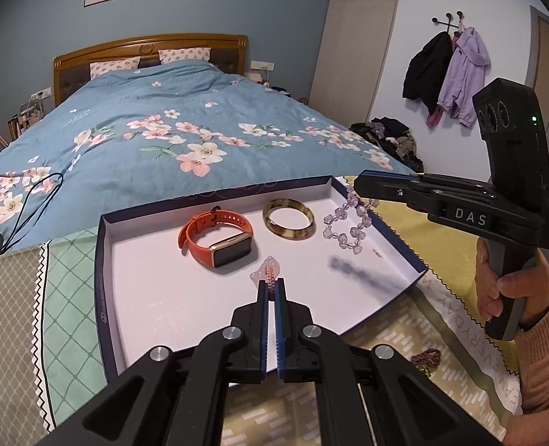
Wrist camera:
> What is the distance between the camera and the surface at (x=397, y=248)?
Roughly 24.8 cm from the viewpoint.
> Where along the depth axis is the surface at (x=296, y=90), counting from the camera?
Looks like 233.4 cm.
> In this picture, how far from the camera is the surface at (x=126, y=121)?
Roughly 56.4 cm.
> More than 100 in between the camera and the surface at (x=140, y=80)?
no
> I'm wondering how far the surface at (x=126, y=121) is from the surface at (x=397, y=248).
About 76.0 cm apart.
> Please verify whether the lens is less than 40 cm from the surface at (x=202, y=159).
no
